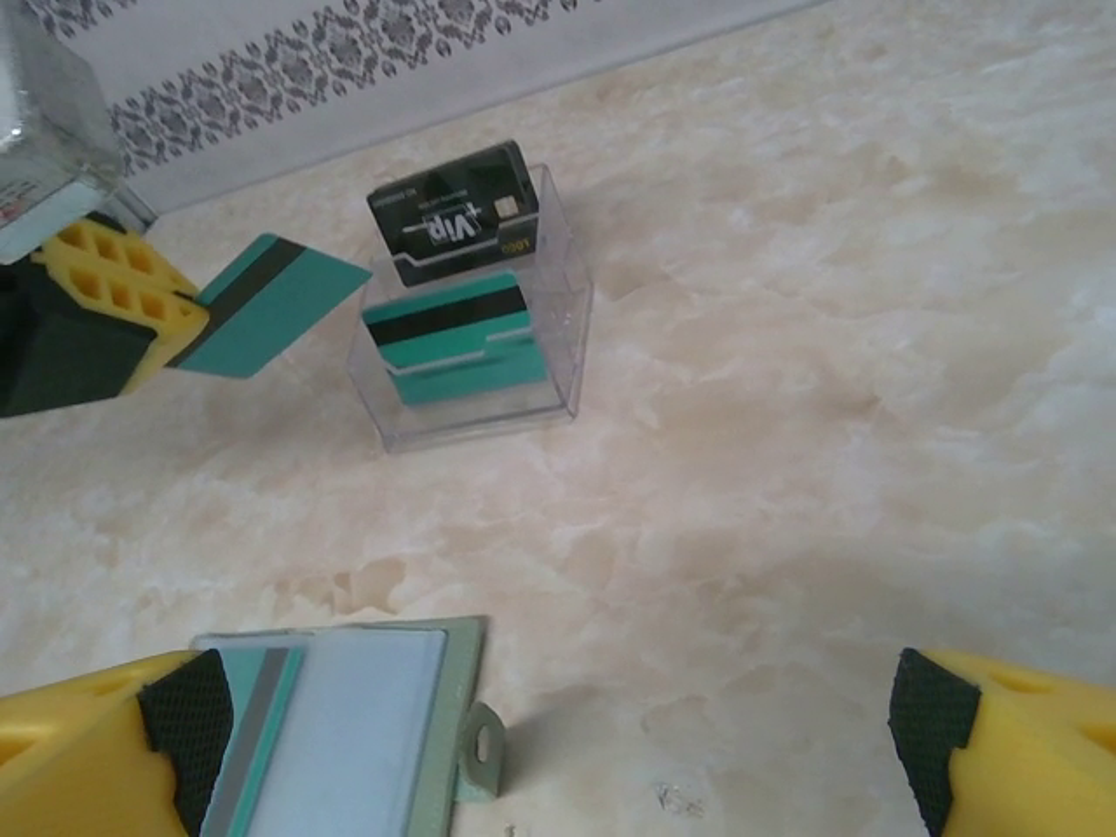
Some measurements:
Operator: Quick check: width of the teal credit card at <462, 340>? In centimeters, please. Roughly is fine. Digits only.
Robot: 5
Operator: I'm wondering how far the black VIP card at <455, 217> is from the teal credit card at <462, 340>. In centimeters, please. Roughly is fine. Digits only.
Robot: 8
